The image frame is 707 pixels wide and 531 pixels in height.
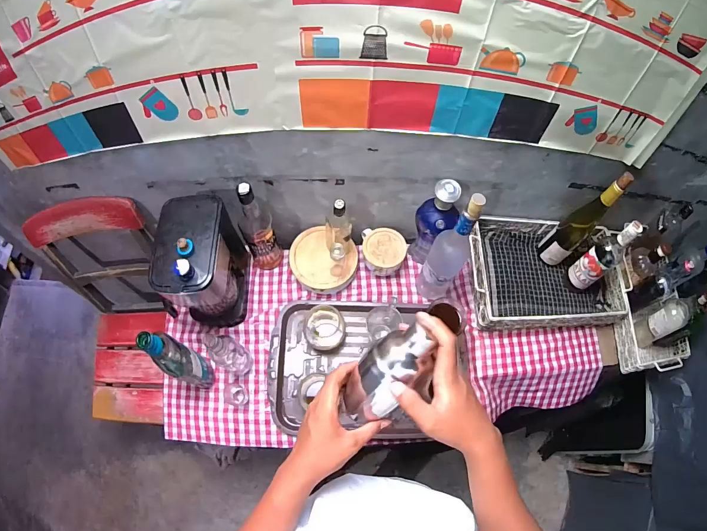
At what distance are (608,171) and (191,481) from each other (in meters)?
1.794

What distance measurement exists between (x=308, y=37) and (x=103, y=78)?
351 mm

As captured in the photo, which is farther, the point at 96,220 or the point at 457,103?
the point at 96,220

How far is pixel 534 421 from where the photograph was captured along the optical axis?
1.265 meters

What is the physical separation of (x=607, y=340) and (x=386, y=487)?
70.7cm

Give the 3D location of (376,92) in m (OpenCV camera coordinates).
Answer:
(0.033, -0.267, 0.522)

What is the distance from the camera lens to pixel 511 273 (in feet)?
2.782

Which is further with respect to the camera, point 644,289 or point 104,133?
point 644,289

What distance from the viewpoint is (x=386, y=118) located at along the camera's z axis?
56.5 centimetres

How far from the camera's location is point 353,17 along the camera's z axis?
0.401 metres

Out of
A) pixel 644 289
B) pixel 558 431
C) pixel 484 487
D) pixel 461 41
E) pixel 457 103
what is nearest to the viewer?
pixel 484 487

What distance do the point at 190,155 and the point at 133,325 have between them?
779mm

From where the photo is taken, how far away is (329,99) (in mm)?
533

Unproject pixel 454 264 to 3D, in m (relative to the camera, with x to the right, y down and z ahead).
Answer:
(0.204, -0.003, 0.721)

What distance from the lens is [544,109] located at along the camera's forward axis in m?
0.522

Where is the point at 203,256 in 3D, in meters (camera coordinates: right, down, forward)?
(-0.273, -0.016, 0.627)

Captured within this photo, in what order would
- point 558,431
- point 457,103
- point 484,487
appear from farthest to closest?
point 558,431 → point 457,103 → point 484,487

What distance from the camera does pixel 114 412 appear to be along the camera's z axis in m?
0.939

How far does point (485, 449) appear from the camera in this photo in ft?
1.112

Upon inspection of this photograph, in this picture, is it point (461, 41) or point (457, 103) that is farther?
point (457, 103)

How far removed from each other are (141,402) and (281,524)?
0.908m

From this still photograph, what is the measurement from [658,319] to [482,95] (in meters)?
0.702

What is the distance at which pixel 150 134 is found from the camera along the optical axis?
1.860 ft
